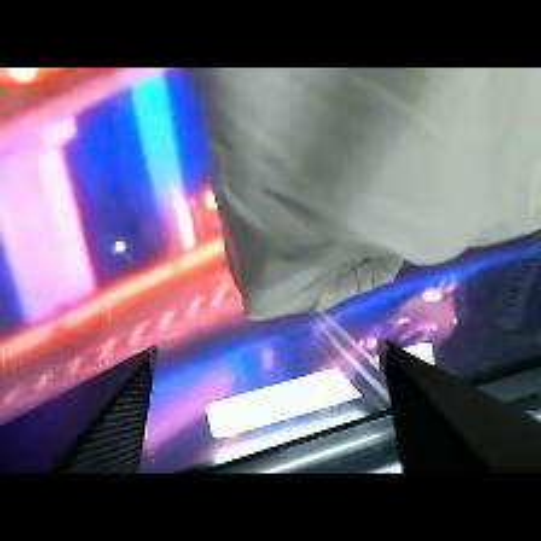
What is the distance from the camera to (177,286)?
0.682 feet

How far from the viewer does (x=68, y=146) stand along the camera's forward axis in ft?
0.60

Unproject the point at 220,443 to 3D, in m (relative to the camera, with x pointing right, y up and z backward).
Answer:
(-0.012, -0.065, -0.232)

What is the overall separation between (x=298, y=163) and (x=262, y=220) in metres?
0.02

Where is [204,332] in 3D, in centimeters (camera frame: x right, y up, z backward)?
(-1.8, -1.9, -21.6)

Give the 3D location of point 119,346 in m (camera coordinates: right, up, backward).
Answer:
(-0.048, -0.024, -0.208)

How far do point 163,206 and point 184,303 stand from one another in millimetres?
36

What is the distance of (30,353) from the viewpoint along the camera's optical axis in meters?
0.20

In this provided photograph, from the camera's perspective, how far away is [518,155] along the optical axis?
228 mm

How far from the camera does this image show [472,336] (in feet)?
0.82

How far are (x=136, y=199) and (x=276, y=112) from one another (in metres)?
0.06

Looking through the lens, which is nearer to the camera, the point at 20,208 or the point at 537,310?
the point at 20,208

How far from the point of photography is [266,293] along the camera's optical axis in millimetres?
215

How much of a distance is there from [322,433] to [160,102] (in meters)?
0.15

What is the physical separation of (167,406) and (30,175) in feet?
0.32

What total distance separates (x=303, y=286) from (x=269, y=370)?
0.04m

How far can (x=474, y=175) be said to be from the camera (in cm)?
22.2

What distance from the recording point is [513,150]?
22.7 cm

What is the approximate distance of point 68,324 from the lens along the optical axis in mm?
201
